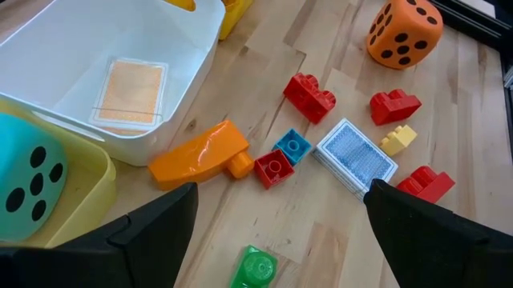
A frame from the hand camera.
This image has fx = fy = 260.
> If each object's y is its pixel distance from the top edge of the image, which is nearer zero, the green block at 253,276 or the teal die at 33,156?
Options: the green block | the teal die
the teal die
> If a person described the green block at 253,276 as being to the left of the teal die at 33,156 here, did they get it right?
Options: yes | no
no
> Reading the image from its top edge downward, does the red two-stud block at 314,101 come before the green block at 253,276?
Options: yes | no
yes
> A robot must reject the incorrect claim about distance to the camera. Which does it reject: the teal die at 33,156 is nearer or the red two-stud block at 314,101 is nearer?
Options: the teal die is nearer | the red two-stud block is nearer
the red two-stud block is nearer
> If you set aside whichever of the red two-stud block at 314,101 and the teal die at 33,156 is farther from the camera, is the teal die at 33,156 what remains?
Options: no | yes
yes
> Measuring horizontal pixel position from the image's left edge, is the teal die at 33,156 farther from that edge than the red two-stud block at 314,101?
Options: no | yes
no
